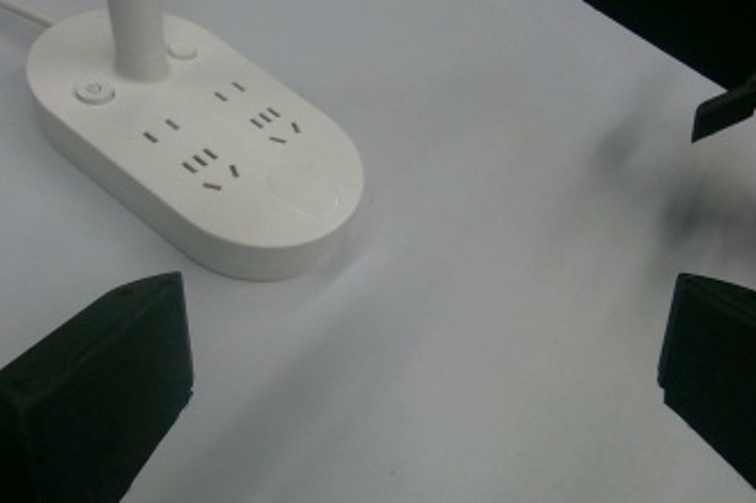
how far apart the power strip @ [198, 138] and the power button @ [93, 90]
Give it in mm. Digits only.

52

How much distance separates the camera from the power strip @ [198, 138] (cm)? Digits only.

23.3

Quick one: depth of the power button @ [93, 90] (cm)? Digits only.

22.7

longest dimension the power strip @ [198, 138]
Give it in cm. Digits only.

17.5

